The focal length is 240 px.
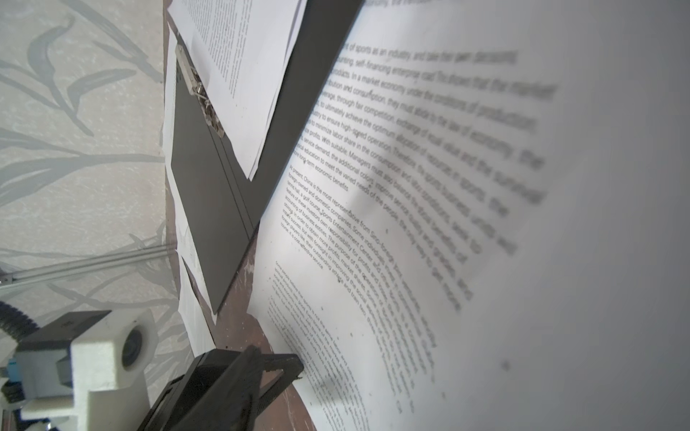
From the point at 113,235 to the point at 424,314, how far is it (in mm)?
940

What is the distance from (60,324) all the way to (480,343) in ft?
0.653

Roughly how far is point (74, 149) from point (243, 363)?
0.704 meters

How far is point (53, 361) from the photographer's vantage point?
0.108m

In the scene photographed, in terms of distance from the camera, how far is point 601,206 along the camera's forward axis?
0.214 ft

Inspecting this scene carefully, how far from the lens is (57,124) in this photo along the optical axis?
451 millimetres

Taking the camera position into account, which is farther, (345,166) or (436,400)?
(345,166)

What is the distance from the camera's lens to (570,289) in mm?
72

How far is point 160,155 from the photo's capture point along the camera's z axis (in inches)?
23.80

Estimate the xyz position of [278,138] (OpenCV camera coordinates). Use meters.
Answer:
(-0.049, -0.052, 0.175)

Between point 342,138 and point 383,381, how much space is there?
0.124 meters

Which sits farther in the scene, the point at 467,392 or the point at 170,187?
the point at 170,187

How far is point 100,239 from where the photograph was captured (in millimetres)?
689

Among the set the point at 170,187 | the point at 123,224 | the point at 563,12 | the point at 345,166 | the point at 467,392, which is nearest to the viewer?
the point at 563,12

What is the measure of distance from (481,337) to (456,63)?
9.2 cm

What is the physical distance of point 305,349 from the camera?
0.622 feet

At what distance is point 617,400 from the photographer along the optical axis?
0.068 metres

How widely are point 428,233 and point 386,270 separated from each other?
0.030m

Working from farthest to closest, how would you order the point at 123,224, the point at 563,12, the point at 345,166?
1. the point at 123,224
2. the point at 345,166
3. the point at 563,12

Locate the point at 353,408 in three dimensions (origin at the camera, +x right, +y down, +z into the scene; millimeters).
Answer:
(5, 114, 153)

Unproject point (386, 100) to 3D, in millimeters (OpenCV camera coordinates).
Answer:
(18, -47, 107)

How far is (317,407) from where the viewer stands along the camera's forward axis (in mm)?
187

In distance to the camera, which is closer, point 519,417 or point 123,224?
point 519,417
